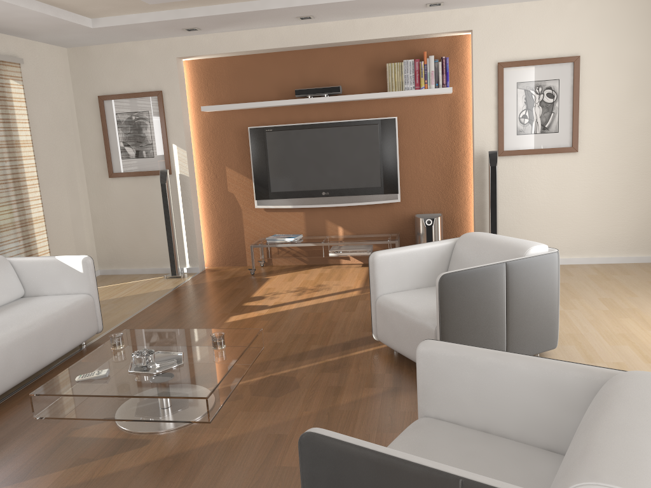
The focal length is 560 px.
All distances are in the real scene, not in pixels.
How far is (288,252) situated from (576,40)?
350cm

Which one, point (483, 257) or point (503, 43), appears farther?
point (503, 43)

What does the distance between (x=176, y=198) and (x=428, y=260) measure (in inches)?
134

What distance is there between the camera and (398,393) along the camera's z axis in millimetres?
3112

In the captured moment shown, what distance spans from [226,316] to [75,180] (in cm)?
273

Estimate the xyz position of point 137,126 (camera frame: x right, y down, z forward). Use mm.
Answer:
(-2028, -1266, 6086)

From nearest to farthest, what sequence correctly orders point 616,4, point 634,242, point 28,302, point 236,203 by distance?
point 28,302 < point 616,4 < point 634,242 < point 236,203

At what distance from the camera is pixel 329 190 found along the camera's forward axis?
6.04m

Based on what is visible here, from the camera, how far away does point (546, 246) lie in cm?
338

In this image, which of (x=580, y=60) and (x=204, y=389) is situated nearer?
(x=204, y=389)

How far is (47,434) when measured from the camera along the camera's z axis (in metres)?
2.91

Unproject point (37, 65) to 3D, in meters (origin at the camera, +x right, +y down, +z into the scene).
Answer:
(-2.85, -1.77, 5.58)

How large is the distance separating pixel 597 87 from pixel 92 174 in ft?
17.4

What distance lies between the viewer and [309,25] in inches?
220

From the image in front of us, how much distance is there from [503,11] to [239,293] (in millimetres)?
3629

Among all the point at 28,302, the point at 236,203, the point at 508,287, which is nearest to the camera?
the point at 508,287

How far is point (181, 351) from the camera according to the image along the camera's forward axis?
10.2 feet

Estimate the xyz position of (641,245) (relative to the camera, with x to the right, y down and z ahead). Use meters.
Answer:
(3.08, 0.02, 5.48)

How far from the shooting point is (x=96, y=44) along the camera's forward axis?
5.93 meters

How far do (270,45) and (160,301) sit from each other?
2.76 meters

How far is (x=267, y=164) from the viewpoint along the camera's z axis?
240 inches

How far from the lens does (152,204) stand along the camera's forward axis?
6248 mm
